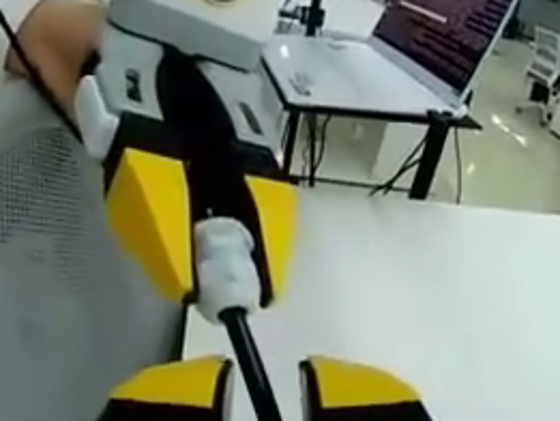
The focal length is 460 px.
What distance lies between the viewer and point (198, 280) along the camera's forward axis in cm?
13.2

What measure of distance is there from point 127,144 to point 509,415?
0.400 meters

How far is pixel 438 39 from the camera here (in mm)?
633

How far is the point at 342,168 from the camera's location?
2.127 meters

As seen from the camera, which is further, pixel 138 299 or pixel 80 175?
pixel 138 299

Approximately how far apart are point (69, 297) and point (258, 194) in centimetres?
17.3

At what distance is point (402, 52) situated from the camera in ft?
2.348

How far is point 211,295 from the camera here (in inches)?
5.11

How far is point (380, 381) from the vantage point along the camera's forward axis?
0.316 ft

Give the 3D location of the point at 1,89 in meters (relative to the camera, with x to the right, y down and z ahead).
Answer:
(-0.164, -0.067, 0.222)

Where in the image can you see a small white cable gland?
(224,269)

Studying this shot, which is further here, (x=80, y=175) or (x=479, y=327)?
(x=479, y=327)

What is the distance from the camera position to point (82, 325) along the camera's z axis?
26.8 centimetres

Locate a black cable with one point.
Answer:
(256,398)

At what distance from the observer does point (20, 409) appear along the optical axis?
0.646 feet

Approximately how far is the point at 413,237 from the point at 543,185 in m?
2.595

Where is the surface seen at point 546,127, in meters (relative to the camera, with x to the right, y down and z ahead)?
(2.522, -0.716, 3.710)

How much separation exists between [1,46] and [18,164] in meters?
0.081

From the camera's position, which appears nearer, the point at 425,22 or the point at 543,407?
the point at 543,407
